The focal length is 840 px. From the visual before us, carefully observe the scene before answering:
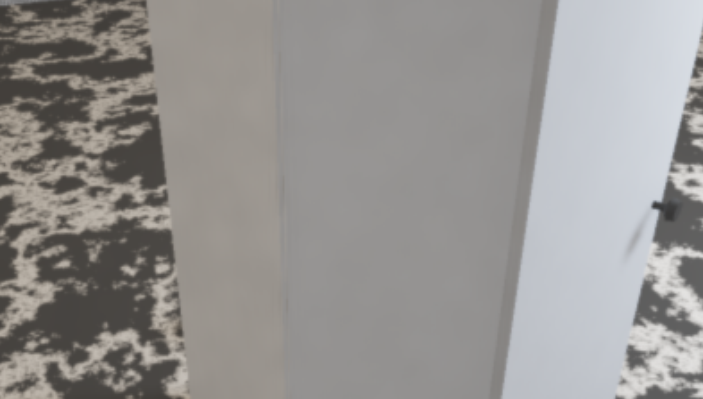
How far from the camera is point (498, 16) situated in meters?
0.641

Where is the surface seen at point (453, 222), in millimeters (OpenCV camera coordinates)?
(83, 20, 711)

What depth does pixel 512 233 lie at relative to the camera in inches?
29.51

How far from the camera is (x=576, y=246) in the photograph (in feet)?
2.817

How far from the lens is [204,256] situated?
2.881 ft

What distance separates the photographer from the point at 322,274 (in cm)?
67.1

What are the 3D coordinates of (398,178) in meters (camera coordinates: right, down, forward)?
(0.035, -0.016, 0.663)

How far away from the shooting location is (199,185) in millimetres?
834

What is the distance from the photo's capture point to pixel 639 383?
49.76 inches

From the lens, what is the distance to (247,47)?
61.7 centimetres

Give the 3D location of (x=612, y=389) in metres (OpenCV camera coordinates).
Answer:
(0.348, 0.256, 1.166)

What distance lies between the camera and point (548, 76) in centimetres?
67.5
